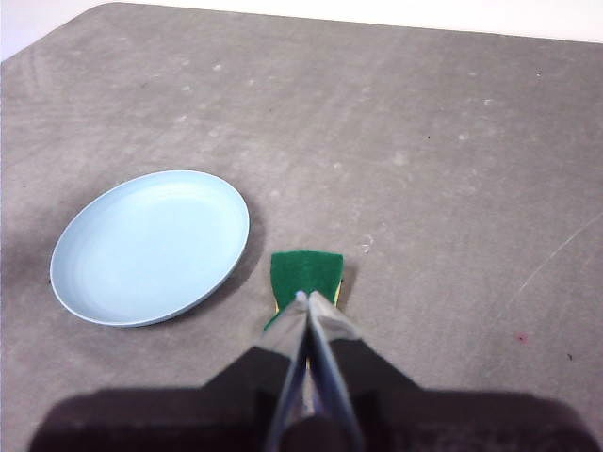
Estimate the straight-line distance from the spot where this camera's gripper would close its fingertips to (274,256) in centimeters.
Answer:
26.0

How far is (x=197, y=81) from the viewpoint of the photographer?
0.678 meters

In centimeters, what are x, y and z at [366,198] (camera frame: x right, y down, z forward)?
(6.5, -3.0, 47.5)

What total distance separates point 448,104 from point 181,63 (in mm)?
444

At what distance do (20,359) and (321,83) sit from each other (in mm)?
505

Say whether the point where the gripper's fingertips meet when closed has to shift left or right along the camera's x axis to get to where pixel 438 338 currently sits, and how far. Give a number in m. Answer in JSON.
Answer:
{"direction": "right", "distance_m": 0.109}

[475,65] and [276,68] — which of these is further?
[276,68]

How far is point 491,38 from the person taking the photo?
67.8cm

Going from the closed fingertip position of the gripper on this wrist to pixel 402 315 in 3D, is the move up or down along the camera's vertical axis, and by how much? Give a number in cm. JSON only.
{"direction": "down", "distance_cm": 5.5}

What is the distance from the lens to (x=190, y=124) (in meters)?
0.600

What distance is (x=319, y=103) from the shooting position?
1.985 feet

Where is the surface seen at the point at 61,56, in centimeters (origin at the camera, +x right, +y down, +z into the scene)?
(-45.5, -31.1, 78.4)

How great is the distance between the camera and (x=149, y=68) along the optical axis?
0.719m

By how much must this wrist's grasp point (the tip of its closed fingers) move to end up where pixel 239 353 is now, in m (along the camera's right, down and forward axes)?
(-0.060, 0.086, 0.235)

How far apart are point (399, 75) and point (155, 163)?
14.59 inches

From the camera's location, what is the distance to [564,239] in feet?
1.349

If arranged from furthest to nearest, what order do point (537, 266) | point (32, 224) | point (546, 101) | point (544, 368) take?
point (546, 101), point (32, 224), point (537, 266), point (544, 368)

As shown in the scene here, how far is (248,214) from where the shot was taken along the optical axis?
44.0 cm

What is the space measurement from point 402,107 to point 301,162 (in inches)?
6.63

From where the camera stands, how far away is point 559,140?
504mm

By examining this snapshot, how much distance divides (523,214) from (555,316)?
117 millimetres

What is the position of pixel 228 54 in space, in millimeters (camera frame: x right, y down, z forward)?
(-137, -291, 726)

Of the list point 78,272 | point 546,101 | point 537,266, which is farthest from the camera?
point 546,101

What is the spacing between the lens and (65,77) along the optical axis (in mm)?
726

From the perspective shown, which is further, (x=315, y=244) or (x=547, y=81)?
(x=547, y=81)

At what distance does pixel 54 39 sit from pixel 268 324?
801mm

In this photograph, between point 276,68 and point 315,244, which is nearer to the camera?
point 315,244
